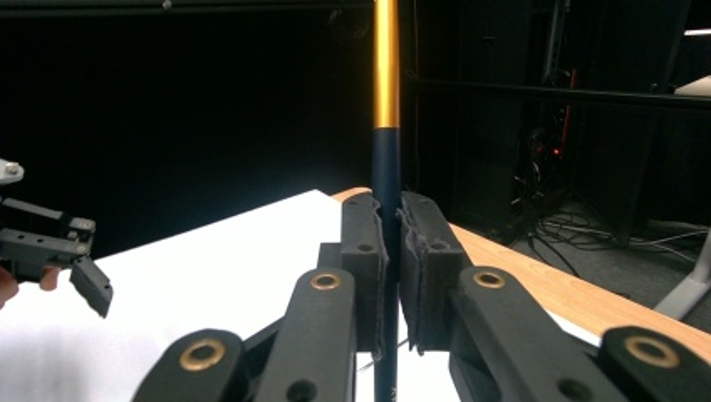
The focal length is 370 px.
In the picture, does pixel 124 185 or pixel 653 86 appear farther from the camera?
pixel 653 86

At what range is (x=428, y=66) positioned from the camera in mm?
1431

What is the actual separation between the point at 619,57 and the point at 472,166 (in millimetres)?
672

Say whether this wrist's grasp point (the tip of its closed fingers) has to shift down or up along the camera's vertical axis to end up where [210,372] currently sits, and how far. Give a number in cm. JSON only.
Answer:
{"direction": "down", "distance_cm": 1.7}

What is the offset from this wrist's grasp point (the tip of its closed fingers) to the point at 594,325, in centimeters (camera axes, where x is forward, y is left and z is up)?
(23.6, -22.2, -11.4)

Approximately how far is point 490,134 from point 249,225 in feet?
4.046

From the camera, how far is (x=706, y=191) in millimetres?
1525

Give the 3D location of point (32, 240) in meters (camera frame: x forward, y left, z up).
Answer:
(0.240, 0.214, -0.026)

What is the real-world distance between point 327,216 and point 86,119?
72.4 centimetres

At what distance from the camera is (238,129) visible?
110.8 centimetres

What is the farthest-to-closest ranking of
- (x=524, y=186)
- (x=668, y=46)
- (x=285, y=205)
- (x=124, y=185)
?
(x=524, y=186) > (x=668, y=46) > (x=124, y=185) > (x=285, y=205)

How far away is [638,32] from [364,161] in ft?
3.488

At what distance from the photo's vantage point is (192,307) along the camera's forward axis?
38.5cm

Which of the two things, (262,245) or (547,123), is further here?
(547,123)

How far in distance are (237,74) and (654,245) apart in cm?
180.9

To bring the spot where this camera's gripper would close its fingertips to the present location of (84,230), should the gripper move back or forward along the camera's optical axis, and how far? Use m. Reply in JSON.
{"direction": "forward", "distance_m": 0.149}

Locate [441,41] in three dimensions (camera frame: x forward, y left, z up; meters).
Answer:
(1.441, -0.345, 0.635)

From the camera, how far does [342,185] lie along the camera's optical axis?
1.405 m

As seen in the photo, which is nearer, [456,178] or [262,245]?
[262,245]

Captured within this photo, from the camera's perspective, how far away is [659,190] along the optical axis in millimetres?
1621

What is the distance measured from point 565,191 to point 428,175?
2.801 feet

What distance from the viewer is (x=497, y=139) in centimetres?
149.3

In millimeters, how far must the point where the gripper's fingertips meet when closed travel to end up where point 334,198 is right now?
533

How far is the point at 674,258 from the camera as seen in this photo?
1485 millimetres

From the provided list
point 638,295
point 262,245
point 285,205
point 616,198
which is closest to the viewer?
point 262,245

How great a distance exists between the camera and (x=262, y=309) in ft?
1.233

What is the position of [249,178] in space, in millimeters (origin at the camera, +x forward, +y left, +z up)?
(1166, 339, 72)
